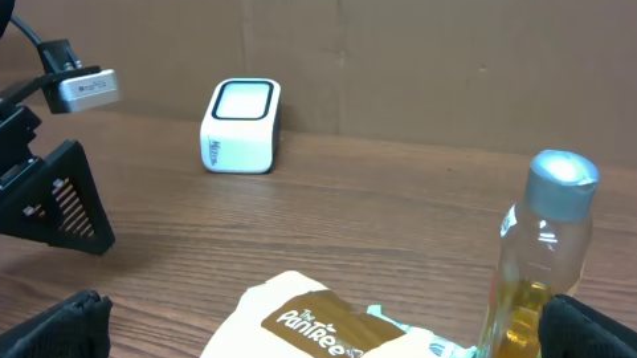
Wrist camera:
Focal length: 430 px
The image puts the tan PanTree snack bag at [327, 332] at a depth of twenty-five centimetres.
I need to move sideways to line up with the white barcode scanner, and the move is twelve centimetres to the left.
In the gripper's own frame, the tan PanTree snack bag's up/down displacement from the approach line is twelve centimetres down.
